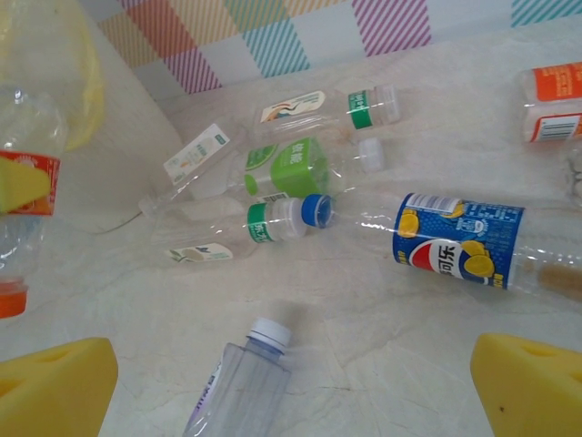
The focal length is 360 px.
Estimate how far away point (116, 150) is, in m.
0.46
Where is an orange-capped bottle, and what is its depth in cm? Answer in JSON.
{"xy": [20, 244], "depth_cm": 23.1}
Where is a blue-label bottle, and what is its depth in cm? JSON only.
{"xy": [459, 240], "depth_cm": 23.5}
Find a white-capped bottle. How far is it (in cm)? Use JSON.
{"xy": [241, 383], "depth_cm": 25.1}
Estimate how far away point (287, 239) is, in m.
0.34
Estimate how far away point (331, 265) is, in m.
0.33
